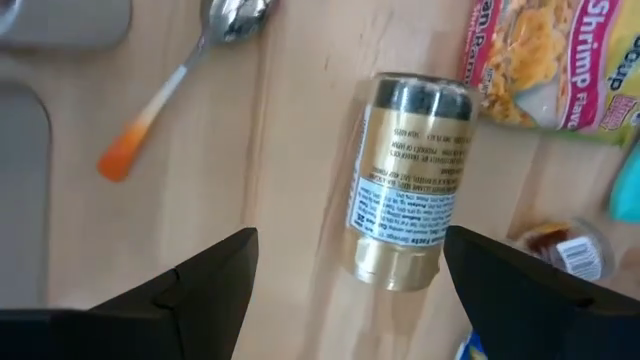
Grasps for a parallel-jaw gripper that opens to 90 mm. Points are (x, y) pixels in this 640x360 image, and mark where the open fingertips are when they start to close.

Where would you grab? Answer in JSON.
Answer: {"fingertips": [[334, 167], [462, 187]]}

